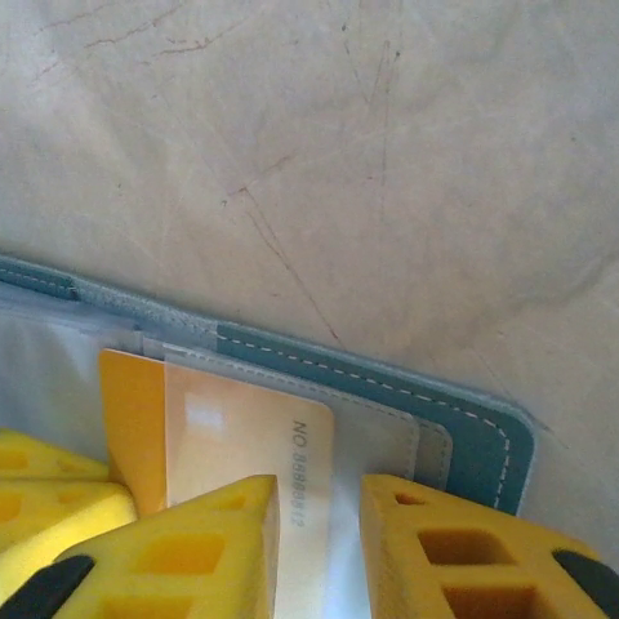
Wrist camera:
(1) What is the distance that the fingertips are from the pale yellow card?
Solution: 22 millimetres.
